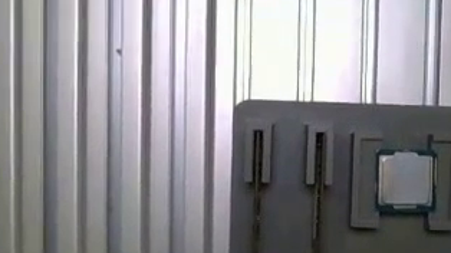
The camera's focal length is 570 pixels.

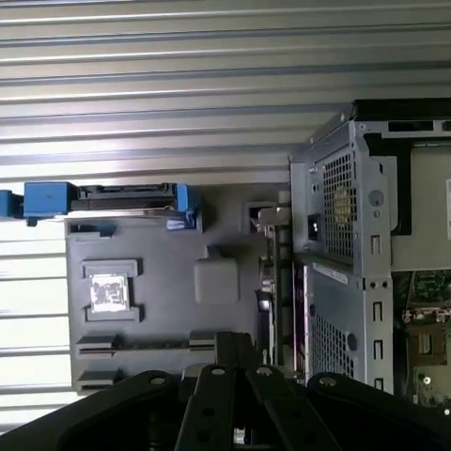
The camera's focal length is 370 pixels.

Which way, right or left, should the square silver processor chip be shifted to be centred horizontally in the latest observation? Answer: Right
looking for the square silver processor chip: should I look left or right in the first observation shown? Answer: Right
